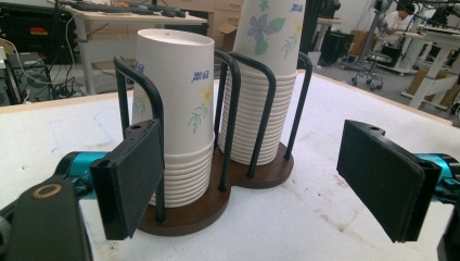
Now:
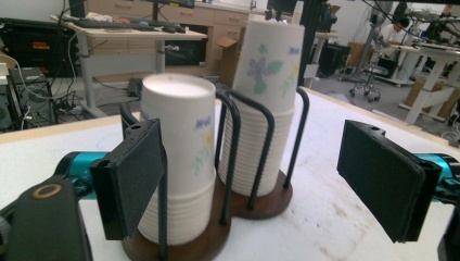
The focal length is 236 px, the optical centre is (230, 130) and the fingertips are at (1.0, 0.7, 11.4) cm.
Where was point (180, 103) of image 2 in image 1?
[176, 50]
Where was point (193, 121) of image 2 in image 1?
[191, 72]
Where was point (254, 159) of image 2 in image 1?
[254, 125]
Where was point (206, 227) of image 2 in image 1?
[205, 192]
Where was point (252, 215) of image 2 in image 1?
[252, 183]
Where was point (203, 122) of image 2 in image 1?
[201, 74]
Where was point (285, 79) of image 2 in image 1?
[288, 39]
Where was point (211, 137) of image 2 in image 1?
[209, 93]
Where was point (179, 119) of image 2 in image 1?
[176, 67]
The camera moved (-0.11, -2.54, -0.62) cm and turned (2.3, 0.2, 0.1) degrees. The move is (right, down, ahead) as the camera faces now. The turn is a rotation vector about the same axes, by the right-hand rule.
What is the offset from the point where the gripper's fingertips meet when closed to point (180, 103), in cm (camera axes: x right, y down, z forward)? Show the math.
Same point in image 1: (176, 50)
Lens distortion: small
With the camera's turn undone = (176, 50) rotated by (-2.3, -0.2, -0.1) degrees = (176, 60)
Shift in y = 60 - 103 = -43 px
Pixels from centre = 60 - 130 = -70 px
Depth = (focal length * move down - pixels from centre * move ahead) / shift = (236 * (-2.54) - (-70) * (-0.62)) / (-43) = (-599.44 - 43.4) / (-43) = -642.84 / (-43) = 14.9 cm
Right of the camera = (x - centre x) * depth / focal length = (180 - 230) * 14.9 / 236 = -3.2 cm
Down from the camera = (y - centre y) * depth / focal length = (103 - 130) * 14.9 / 236 = -1.7 cm
Offset = (right, down, depth) - fingertips = (-3.2, -1.7, 14.9) - (1.0, 0.7, 11.4) = (-4.2, -2.4, 3.5) cm
Between the fingers? no
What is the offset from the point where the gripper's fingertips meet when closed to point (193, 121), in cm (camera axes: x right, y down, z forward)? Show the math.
Same point in image 1: (191, 72)
Lens distortion: small
With the camera's turn undone = (191, 72) rotated by (-2.3, -0.2, -0.1) degrees = (190, 82)
Shift in y = 82 - 121 = -39 px
Pixels from centre = 82 - 130 = -48 px
Depth = (focal length * move down - pixels from centre * move ahead) / shift = (236 * (-2.54) - (-48) * (-0.62)) / (-39) = (-599.44 - 29.76) / (-39) = -629.2 / (-39) = 16.1 cm
Right of the camera = (x - centre x) * depth / focal length = (193 - 230) * 16.1 / 236 = -2.5 cm
Down from the camera = (y - centre y) * depth / focal length = (121 - 130) * 16.1 / 236 = -0.6 cm
Offset = (right, down, depth) - fingertips = (-2.5, -0.6, 16.1) - (1.0, 0.7, 11.4) = (-3.5, -1.3, 4.7) cm
Between the fingers? no
